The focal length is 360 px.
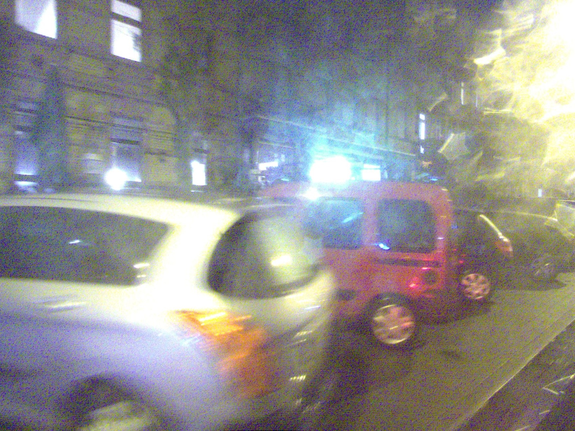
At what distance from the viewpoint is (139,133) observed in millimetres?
11225

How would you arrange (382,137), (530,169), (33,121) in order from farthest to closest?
1. (530,169)
2. (382,137)
3. (33,121)

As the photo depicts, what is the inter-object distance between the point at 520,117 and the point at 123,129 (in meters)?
38.6

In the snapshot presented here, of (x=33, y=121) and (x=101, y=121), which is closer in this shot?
(x=33, y=121)

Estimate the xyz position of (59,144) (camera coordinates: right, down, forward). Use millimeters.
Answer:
(-5157, -1540, 7776)

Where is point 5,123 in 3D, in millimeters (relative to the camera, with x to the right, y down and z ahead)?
(-7204, -2281, 8723)

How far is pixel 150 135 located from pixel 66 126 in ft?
11.0

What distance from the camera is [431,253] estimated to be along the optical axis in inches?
149

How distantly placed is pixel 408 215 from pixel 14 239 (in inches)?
133

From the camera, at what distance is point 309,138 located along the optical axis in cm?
1628

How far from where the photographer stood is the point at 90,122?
1008 cm

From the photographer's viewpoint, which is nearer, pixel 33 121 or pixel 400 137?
pixel 33 121

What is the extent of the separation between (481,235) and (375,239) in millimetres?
2814

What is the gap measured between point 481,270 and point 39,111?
941cm

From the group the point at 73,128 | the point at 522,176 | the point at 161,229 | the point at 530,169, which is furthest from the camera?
the point at 530,169

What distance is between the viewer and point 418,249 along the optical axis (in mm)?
3797

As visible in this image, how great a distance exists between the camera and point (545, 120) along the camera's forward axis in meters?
43.1

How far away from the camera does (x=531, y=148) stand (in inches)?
1530

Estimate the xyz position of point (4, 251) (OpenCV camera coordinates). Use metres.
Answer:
(-1.74, 0.21, 2.10)

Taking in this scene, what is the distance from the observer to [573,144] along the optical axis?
4775 centimetres

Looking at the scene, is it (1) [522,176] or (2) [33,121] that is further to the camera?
(1) [522,176]

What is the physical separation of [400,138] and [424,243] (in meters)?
18.9

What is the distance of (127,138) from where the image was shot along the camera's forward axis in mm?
13208
